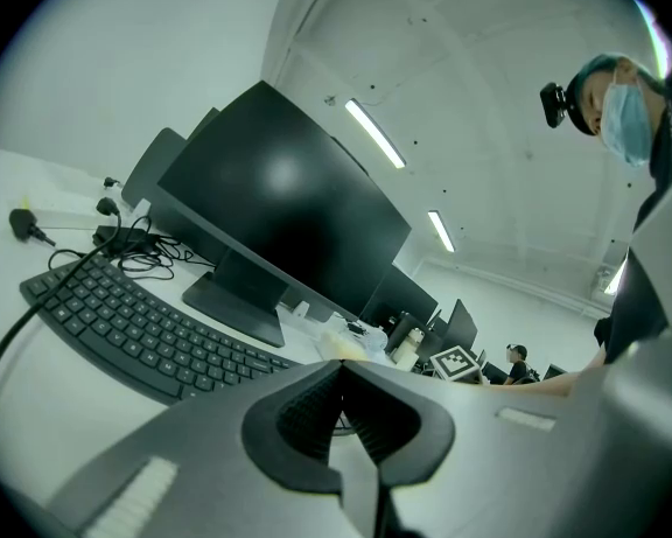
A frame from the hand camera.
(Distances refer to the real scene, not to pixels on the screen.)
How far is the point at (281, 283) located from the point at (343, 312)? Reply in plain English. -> Around 16.9 centimetres.
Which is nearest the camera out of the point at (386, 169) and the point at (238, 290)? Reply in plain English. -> The point at (238, 290) sits closer.
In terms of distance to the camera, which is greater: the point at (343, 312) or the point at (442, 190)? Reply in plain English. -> My answer is the point at (442, 190).
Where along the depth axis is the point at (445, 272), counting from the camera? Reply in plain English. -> Around 417.0 centimetres.
